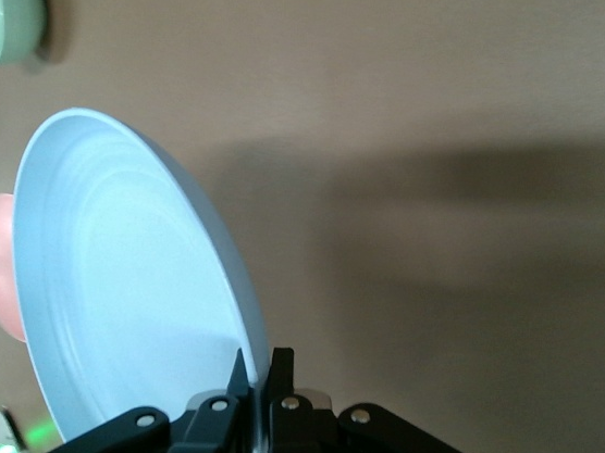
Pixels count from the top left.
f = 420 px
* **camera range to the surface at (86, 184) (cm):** 20
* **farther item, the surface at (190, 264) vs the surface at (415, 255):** surface at (415, 255)
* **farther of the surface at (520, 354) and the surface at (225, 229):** surface at (520, 354)
